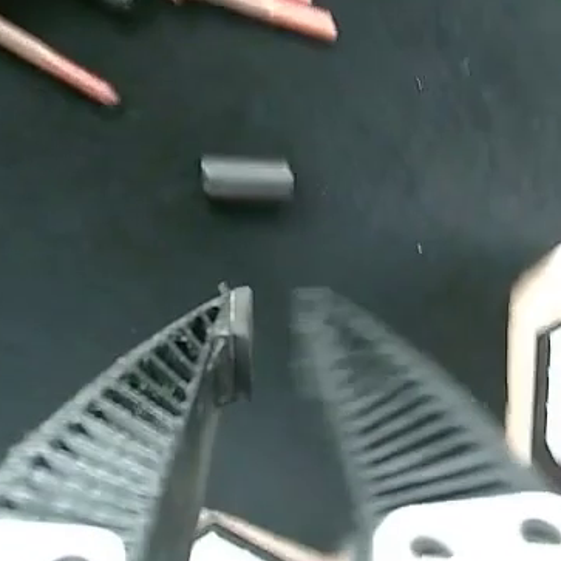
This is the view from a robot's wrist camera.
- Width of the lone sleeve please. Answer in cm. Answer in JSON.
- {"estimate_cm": 1.8}
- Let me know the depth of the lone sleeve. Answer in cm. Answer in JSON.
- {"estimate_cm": 29.2}
